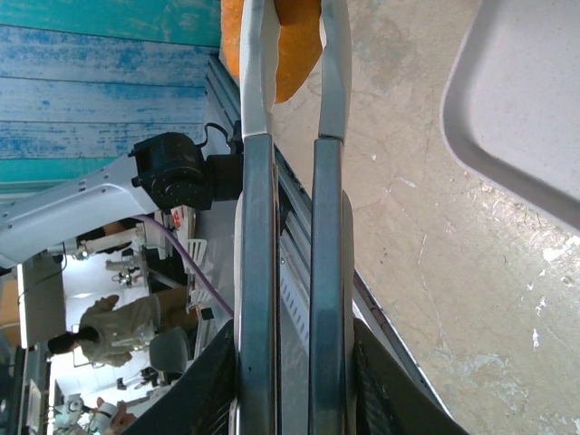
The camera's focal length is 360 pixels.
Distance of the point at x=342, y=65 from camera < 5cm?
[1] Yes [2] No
2

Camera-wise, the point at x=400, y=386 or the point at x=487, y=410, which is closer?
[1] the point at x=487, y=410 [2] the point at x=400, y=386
2

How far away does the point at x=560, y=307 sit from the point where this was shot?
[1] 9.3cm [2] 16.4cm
2

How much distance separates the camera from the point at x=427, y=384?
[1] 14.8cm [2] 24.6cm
2

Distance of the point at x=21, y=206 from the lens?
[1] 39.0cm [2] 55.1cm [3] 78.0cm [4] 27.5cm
1

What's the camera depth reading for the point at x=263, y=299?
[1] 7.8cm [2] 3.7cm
1

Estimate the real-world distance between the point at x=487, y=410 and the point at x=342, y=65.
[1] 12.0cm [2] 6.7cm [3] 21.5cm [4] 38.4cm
3

